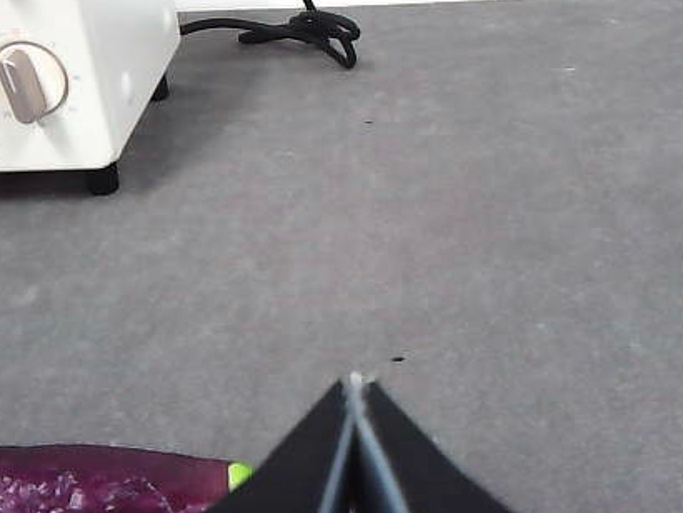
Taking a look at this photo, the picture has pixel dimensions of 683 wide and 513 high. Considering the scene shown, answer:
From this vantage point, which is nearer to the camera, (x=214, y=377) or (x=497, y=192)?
(x=214, y=377)

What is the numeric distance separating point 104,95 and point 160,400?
0.178m

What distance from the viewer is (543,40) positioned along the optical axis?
649 millimetres

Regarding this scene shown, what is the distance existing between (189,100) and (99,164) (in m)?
0.165

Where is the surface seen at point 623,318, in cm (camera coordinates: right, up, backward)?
(12.6, -2.8, -33.4)

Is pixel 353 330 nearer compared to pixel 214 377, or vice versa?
pixel 214 377

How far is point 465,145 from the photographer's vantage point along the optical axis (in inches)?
19.15

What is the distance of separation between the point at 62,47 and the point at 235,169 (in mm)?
128

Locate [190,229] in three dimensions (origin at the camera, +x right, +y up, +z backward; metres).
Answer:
(-0.082, 0.015, -0.411)

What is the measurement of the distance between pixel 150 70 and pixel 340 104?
13.8 centimetres

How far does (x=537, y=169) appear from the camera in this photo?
0.456m

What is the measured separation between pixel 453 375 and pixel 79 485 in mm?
150

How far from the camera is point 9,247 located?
15.78 inches

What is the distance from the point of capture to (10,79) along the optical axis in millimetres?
368

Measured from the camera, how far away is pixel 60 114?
393mm

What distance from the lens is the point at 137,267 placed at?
0.382 metres

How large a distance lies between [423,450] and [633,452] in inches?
7.94

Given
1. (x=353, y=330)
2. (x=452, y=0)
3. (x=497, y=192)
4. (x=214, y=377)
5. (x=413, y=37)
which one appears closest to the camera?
(x=214, y=377)

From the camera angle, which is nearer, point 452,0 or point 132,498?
point 132,498

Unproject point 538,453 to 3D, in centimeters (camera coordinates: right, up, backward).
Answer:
(7.2, -7.2, -27.4)

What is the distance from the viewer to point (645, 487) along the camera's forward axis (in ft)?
0.851

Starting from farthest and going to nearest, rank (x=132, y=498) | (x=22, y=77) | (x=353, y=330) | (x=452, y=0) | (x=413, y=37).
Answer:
(x=452, y=0)
(x=413, y=37)
(x=22, y=77)
(x=353, y=330)
(x=132, y=498)

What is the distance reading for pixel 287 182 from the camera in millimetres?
452
